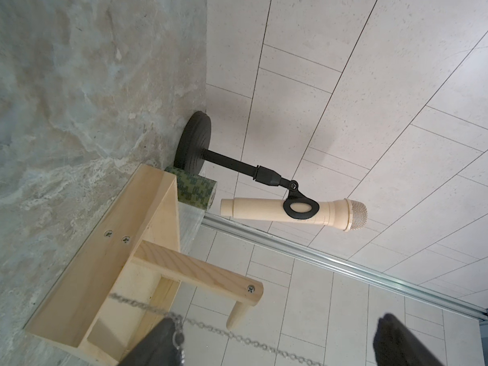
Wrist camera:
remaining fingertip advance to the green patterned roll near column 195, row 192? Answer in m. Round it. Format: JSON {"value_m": 0.23}
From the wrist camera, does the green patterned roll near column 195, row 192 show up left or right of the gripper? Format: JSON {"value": "left"}
